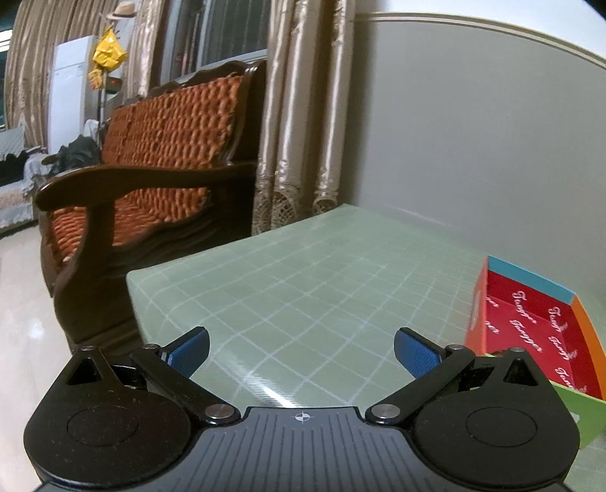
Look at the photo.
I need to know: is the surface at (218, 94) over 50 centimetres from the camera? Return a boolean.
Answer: True
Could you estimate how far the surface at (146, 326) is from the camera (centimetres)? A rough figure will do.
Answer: 27 centimetres
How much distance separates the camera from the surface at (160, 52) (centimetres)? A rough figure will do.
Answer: 126 centimetres
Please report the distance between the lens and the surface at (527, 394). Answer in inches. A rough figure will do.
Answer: 2 inches
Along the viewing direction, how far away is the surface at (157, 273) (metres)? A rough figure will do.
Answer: 0.31 metres
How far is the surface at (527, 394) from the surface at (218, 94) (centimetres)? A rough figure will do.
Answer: 94 centimetres
